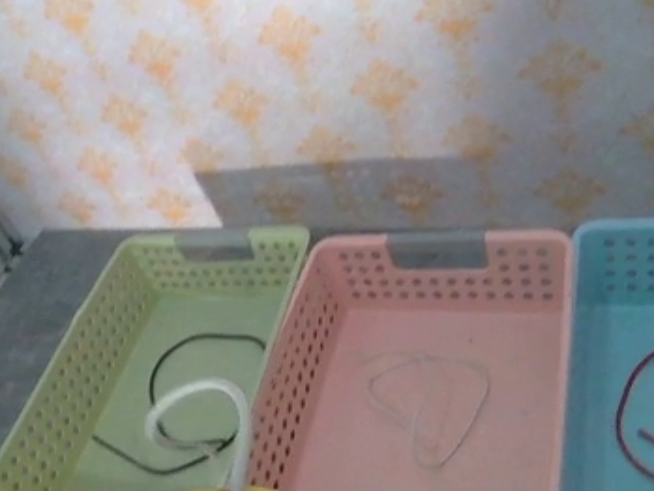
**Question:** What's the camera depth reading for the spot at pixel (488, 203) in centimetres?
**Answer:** 71.1

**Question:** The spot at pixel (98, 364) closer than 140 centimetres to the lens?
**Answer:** Yes

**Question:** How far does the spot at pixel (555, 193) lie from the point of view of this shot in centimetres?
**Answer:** 68.1

